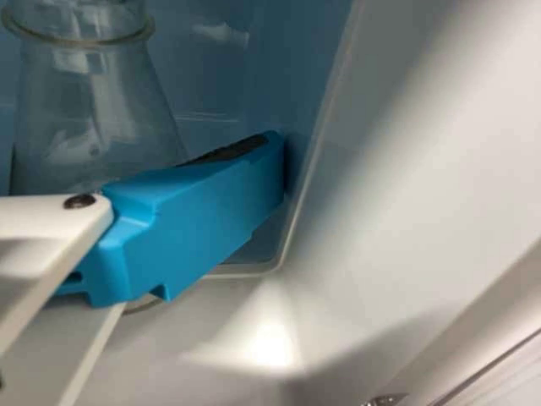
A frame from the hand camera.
> closer one? the spot at (239,324) / the spot at (478,334)
The spot at (478,334), it seems.
> closer one? the spot at (398,123) / the spot at (295,338)
The spot at (398,123), it seems.
> Calculate the distance from the spot at (295,338) to the spot at (398,123). (Unit: cm)
About 9.9 centimetres apart.
> how far away is the spot at (355,136) from the camera in this shot
(Unit: cm)
Around 10.7 centimetres.
> Has the spot at (369,163) got more than 4 centimetres of space between it and the camera? Yes or no?
Yes
